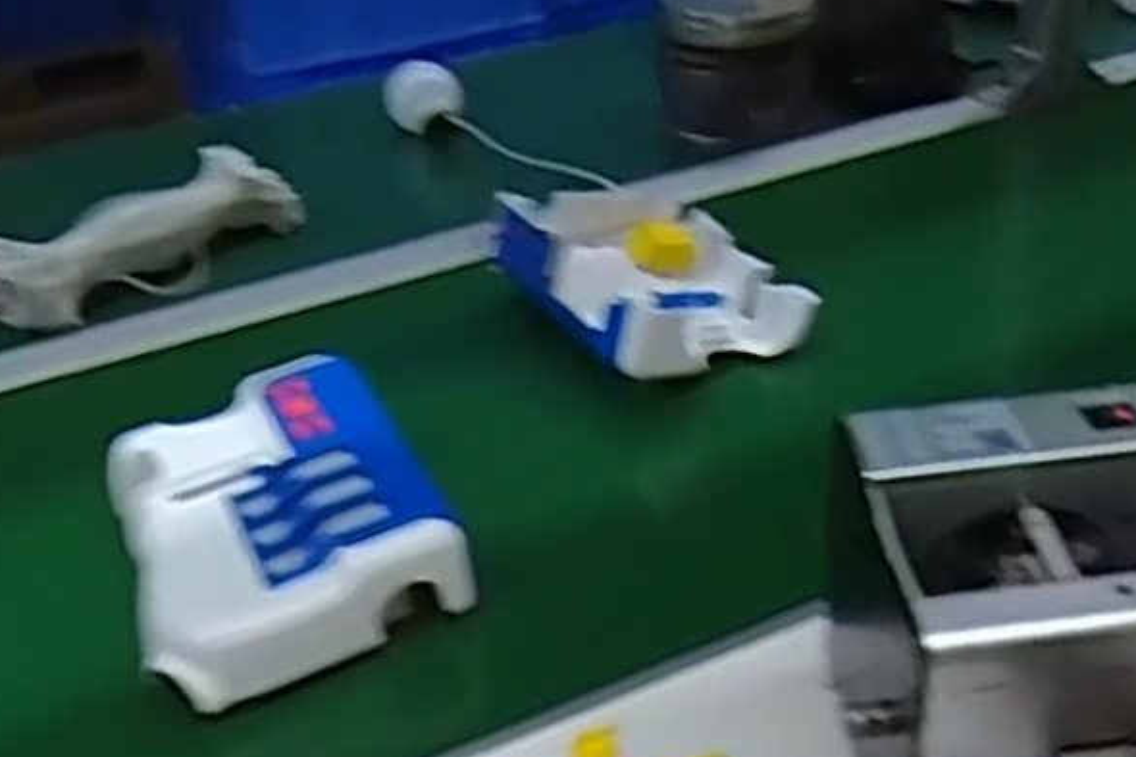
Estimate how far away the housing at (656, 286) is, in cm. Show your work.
Endpoints: (496, 194), (817, 313)
True size ~ 22.0 cm
Apparent size = sqrt((817 - 496)**2 + (313 - 194)**2) = 342 px
Focal length ~ 1310 px
Distance from the camera = focal length * true size / apparent size = 1310 * 22.0 / 342 = 84.3 cm
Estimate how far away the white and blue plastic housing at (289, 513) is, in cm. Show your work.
Endpoints: (140, 662), (462, 527)
True size ~ 17.4 cm
Apparent size = sqrt((462 - 140)**2 + (662 - 527)**2) = 349 px
Distance from the camera = focal length * true size / apparent size = 1310 * 17.4 / 349 = 65.3 cm
